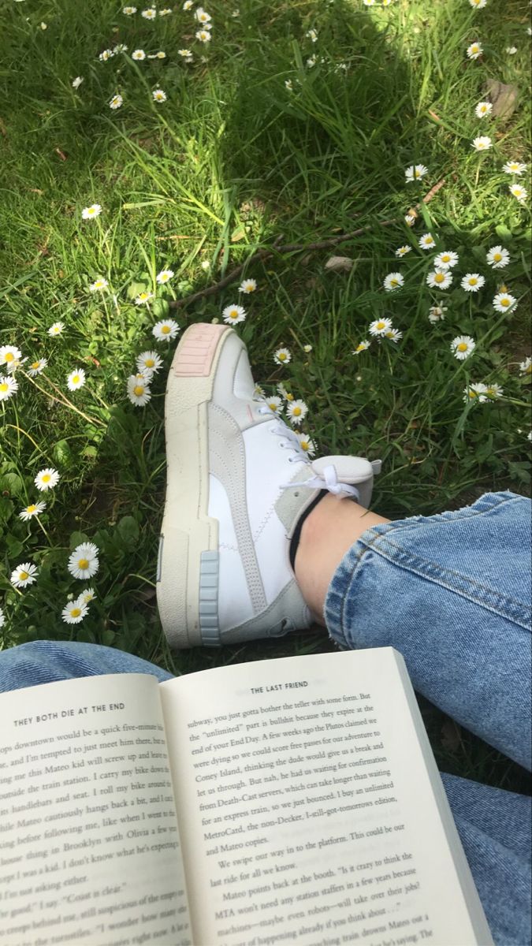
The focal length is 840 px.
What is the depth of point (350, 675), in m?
0.532
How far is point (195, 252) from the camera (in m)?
0.821
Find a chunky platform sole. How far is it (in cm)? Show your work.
Position in the image: (188, 497)
Edge pixels: (186, 647), (194, 326)
Span in the image = sqrt((194 - 186)**2 + (647 - 326)**2) = 321 px
Real span ~ 26.7 cm
Depth = focal length * real span / span in the image = 840 * 26.7 / 321 = 69.9 cm
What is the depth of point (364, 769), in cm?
51.3
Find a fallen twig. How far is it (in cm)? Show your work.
Position in the image: (291, 247)
Edge pixels: (169, 303), (444, 181)
Span in the image = sqrt((444 - 169)**2 + (303 - 181)**2) = 301 px
Real span ~ 29.0 cm
Depth = focal length * real span / span in the image = 840 * 29.0 / 301 = 80.9 cm
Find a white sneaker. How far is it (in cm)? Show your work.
Position in the image: (234, 500)
Edge pixels: (225, 326), (239, 638)
Span in the image = sqrt((239 - 225)**2 + (638 - 326)**2) = 312 px
Real span ~ 25.7 cm
Depth = focal length * real span / span in the image = 840 * 25.7 / 312 = 69.2 cm
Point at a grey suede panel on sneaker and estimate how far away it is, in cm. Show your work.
Position in the image: (235, 492)
Edge pixels: (216, 405), (259, 609)
Span in the image = sqrt((259 - 216)**2 + (609 - 405)**2) = 208 px
Real span ~ 17.8 cm
Depth = focal length * real span / span in the image = 840 * 17.8 / 208 = 71.9 cm
